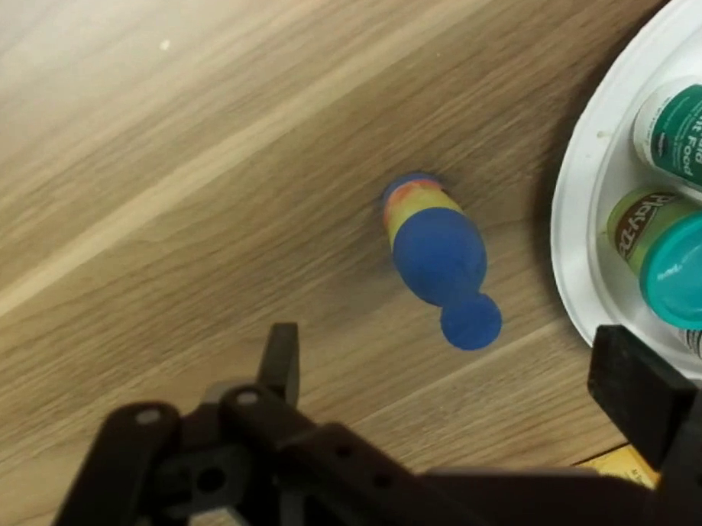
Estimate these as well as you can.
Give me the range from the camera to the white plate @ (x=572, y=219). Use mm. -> About 246 millimeters
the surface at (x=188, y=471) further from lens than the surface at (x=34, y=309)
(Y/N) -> N
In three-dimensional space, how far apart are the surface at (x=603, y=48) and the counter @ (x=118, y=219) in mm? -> About 223 millimeters
